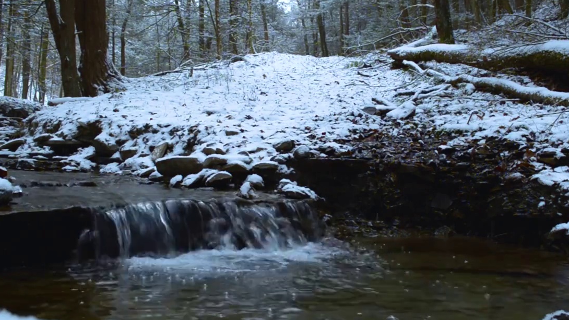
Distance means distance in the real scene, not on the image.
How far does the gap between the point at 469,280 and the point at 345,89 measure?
7631 millimetres

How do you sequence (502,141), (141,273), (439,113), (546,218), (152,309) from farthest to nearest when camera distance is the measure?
(439,113) > (502,141) > (546,218) > (141,273) > (152,309)

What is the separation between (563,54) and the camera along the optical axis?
6829 millimetres

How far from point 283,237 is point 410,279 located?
7.01 ft

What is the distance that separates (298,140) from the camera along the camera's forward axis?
8.18 metres

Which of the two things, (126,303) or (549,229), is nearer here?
(126,303)

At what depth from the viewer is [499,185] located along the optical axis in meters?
6.13

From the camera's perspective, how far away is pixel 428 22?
21.4 meters

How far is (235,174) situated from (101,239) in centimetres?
298

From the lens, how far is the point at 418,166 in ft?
22.1

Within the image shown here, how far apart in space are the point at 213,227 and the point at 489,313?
3702mm

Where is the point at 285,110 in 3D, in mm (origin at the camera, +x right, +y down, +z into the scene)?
(24, -1194, 10132)

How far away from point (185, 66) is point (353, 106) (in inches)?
317

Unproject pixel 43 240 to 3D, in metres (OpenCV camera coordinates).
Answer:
(-2.72, 0.91, 4.79)

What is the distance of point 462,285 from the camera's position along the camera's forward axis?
4331 millimetres

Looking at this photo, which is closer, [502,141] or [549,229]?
[549,229]

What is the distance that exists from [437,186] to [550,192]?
1573 millimetres

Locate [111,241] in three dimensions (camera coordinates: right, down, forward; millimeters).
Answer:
(-2134, 1015, 5222)

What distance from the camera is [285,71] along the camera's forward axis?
14424mm

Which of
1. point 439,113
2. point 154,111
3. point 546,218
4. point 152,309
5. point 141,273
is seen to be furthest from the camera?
point 154,111

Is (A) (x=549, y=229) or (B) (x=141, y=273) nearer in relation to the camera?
(B) (x=141, y=273)

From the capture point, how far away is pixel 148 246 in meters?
5.46

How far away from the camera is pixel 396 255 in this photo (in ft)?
18.3
